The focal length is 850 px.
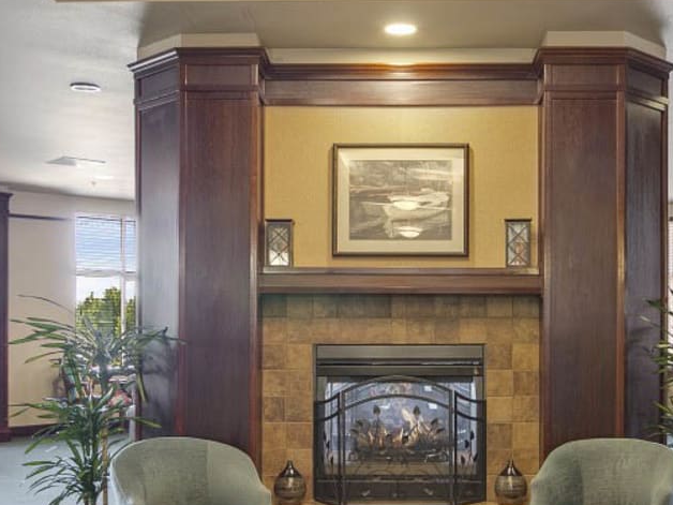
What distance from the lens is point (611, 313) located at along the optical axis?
423 centimetres

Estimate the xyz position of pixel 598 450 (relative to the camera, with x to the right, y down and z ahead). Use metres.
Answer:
(1.26, 0.95, 3.98)

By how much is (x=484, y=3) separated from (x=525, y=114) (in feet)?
2.69

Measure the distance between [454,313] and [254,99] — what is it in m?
1.54

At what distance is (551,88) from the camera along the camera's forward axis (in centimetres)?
433

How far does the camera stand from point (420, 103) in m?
4.60

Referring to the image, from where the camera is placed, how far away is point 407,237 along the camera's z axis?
4561 mm

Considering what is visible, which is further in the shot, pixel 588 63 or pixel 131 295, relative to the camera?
pixel 131 295

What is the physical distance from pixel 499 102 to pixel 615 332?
1.37m

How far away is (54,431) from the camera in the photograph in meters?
4.62

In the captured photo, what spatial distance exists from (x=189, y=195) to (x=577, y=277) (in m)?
2.02

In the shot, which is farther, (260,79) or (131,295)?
(131,295)

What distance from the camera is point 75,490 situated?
14.1 feet

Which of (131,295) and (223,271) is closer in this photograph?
(223,271)

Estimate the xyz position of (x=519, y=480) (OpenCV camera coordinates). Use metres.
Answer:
(0.94, 1.17, 4.27)

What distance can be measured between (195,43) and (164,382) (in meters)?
1.73

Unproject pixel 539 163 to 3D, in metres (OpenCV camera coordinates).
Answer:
(1.07, -0.47, 4.44)

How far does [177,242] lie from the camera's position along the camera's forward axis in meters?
4.43

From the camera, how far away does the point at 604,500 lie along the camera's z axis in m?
3.92

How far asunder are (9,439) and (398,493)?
6.35 m

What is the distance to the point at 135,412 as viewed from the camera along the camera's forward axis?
4.56m
